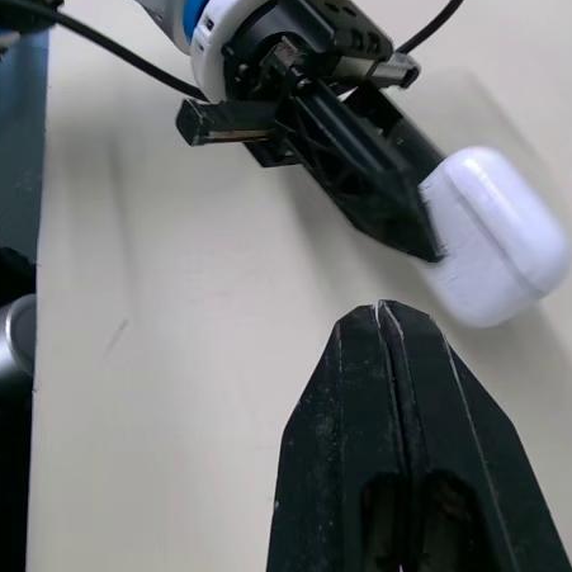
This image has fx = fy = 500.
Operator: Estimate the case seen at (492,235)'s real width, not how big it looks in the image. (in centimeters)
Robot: 4 cm
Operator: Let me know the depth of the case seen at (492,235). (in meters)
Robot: 0.14 m
